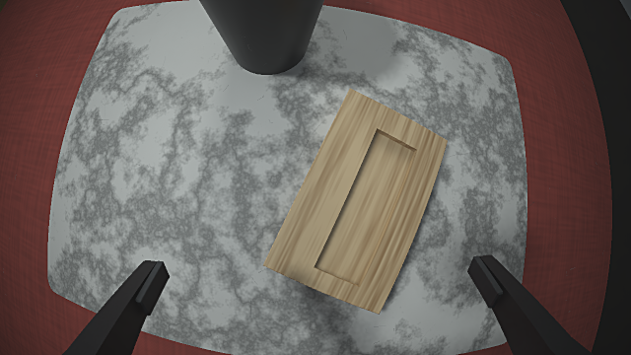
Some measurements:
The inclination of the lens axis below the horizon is 79 degrees.
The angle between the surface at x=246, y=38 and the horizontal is 82 degrees.
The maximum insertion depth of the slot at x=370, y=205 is 0.2 inches.
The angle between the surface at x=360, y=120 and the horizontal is 0 degrees.
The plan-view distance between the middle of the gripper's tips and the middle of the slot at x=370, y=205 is 1.9 inches.
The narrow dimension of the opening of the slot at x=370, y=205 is 1.2 inches.
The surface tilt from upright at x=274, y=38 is 8 degrees.
